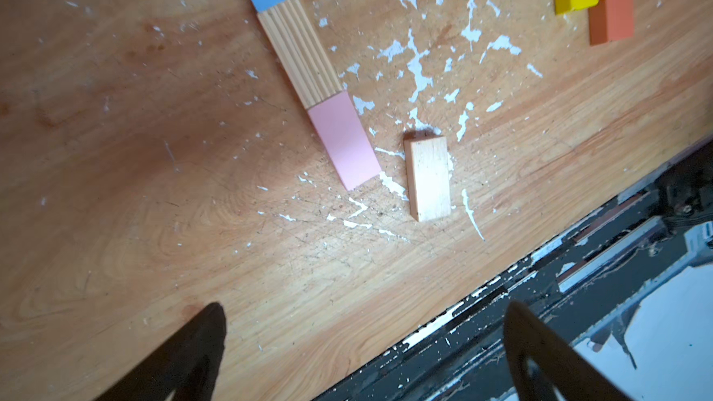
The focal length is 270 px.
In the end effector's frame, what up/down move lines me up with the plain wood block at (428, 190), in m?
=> Go 0.024 m down.
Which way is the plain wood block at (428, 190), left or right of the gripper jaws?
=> Pretty sure it's right.
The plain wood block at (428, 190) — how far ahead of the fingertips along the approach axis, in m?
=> It's 0.114 m.
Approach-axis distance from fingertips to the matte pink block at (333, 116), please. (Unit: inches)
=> Close to 4.5 in.
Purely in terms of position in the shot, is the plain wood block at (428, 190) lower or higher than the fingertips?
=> In the shot, the plain wood block at (428, 190) appears higher than the fingertips.
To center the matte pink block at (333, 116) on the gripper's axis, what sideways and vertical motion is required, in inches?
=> Shift 0.8 in left and 1.2 in up.
